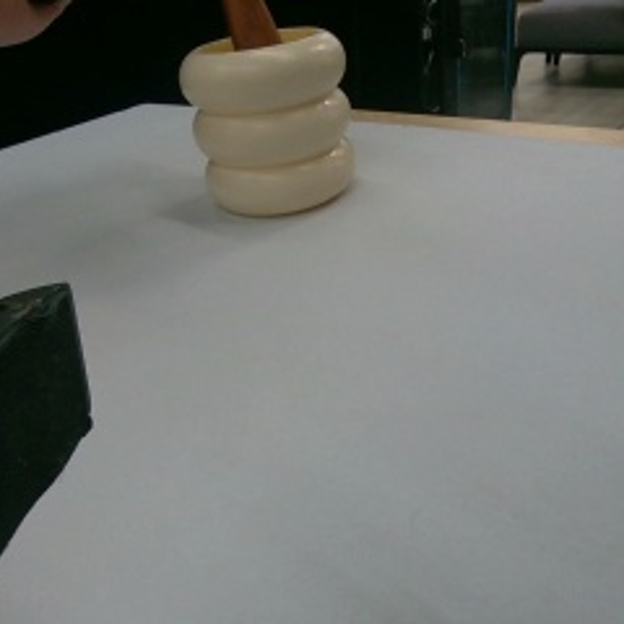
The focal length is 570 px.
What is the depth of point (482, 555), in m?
0.152
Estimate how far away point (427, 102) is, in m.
1.629
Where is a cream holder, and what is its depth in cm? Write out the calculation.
Pixel: (266, 97)
Edge pixels: (259, 49), (286, 211)
Size in the image = sqrt((286 - 259)**2 + (211 - 49)**2) = 164 px
Actual size ~ 9.3 cm
Depth = focal length * actual size / size in the image = 570 * 9.3 / 164 = 32.3 cm
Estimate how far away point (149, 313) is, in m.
0.286
